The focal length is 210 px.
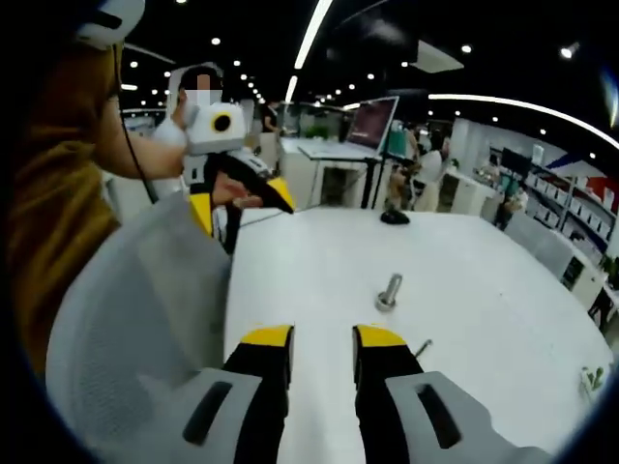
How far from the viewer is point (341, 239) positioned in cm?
49.8

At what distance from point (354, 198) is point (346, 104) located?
3.528 metres

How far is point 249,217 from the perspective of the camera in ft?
1.798

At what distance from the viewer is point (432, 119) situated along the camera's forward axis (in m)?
4.142

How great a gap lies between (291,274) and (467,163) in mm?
5199

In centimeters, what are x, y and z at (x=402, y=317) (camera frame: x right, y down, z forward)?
(14.0, 13.3, 29.5)

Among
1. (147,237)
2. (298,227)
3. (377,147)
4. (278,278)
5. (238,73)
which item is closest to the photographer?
(147,237)

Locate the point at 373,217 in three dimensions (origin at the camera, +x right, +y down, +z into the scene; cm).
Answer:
(18.3, -6.2, 64.4)

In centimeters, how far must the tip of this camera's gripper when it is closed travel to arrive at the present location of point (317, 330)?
15.8

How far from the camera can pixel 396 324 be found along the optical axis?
0.283 meters

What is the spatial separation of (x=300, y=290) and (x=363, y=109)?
0.895 m

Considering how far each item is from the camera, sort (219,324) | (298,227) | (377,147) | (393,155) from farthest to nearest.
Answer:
(393,155) > (377,147) > (298,227) > (219,324)

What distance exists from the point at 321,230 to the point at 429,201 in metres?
1.999

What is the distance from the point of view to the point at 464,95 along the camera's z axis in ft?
8.563

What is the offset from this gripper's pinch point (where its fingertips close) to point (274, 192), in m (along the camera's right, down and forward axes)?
(-0.053, -0.111, 0.100)

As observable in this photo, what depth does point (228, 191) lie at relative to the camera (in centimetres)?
27.5

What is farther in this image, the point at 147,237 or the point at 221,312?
the point at 221,312

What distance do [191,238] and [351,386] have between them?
1.068 feet

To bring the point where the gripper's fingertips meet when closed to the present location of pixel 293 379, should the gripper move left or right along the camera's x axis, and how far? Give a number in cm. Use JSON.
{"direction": "left", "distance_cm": 3.2}

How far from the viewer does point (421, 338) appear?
10.06 inches

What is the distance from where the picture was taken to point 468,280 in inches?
15.25

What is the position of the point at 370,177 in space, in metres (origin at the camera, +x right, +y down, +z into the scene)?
(0.257, -0.282, 0.933)

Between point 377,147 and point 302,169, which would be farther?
point 302,169

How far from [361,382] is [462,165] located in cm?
537.2

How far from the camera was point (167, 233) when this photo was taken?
241 millimetres

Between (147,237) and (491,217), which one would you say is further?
(491,217)

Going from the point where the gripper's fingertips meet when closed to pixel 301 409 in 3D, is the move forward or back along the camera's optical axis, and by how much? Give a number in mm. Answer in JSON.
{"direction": "forward", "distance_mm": 38}
